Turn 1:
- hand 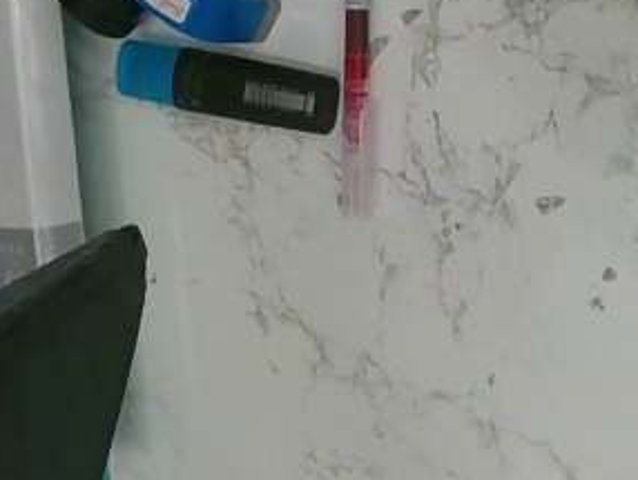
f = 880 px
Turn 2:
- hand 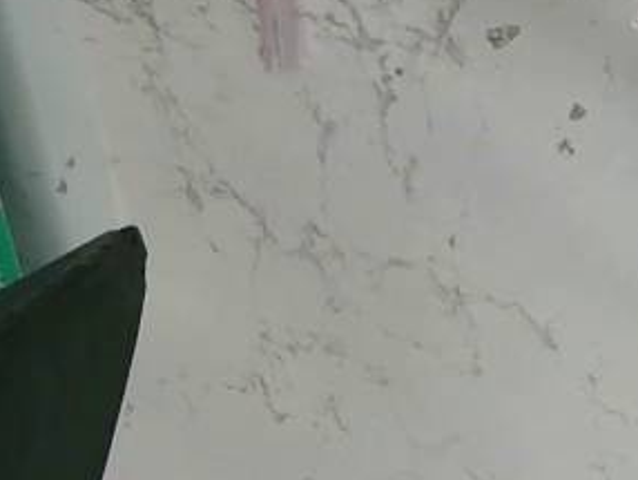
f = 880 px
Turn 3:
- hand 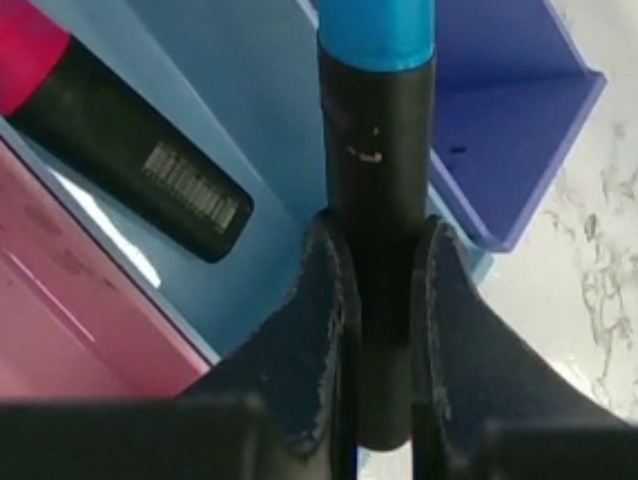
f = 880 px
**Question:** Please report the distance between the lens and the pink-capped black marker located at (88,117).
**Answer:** 225 mm.

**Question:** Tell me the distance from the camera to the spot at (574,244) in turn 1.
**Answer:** 321 mm.

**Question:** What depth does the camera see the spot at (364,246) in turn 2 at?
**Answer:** 323 mm.

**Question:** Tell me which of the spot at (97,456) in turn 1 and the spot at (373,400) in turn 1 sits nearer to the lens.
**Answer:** The spot at (97,456) in turn 1.

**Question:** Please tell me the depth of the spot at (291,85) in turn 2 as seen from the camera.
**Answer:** 310 mm.

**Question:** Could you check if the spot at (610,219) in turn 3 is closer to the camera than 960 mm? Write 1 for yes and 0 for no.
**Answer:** 1

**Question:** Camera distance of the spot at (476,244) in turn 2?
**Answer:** 301 mm.

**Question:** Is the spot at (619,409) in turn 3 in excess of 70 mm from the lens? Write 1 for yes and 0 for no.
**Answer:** 0

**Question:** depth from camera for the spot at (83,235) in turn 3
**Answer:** 173 mm.

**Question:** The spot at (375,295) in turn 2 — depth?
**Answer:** 329 mm.

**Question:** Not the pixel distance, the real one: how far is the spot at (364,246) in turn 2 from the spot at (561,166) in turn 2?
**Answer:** 81 mm.

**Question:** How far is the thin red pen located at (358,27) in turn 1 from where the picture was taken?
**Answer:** 338 mm.

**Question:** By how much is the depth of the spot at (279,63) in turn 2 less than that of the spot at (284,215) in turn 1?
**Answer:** 80 mm.

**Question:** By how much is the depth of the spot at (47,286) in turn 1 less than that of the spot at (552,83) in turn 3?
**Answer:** 160 mm.

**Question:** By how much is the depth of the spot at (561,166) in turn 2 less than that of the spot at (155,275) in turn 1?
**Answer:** 150 mm.

